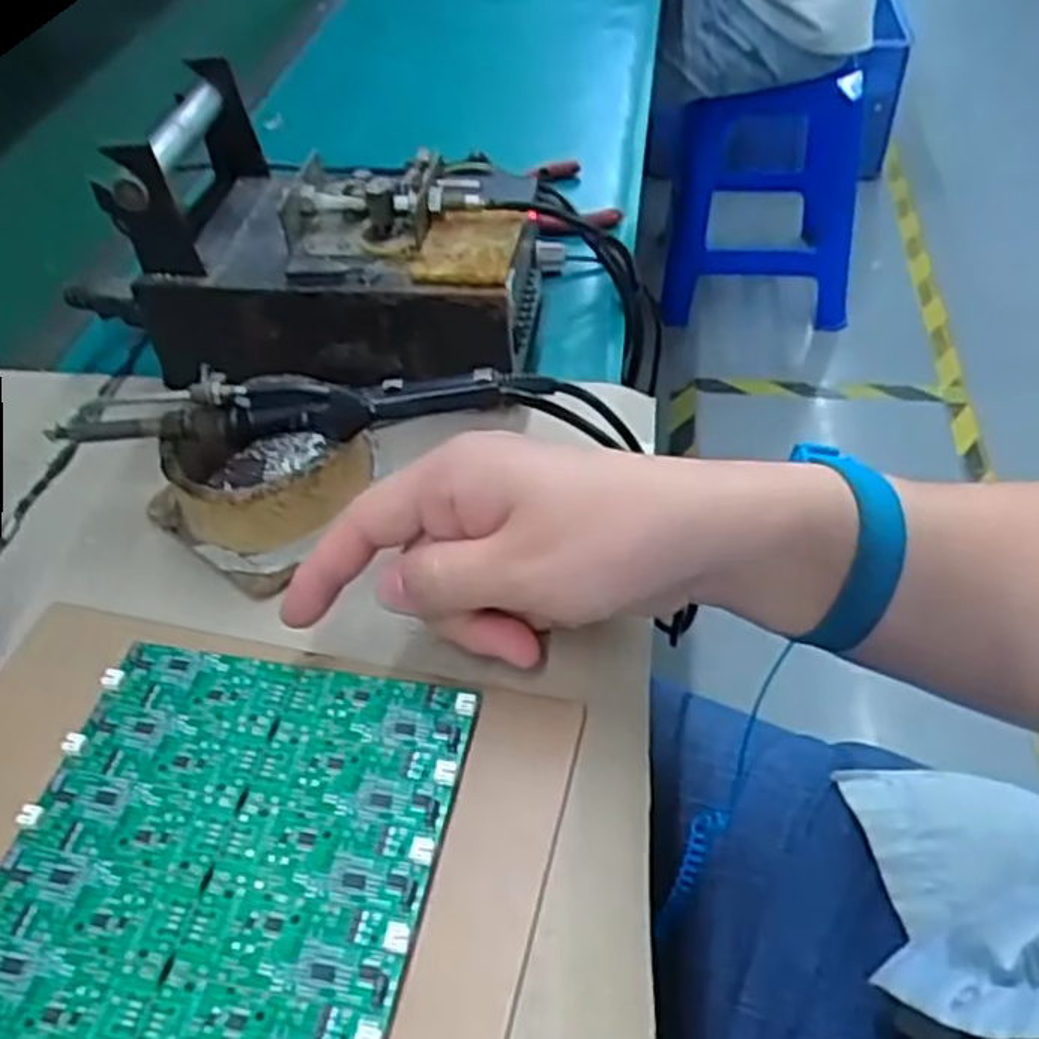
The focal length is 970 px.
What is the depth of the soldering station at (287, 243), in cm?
47.4
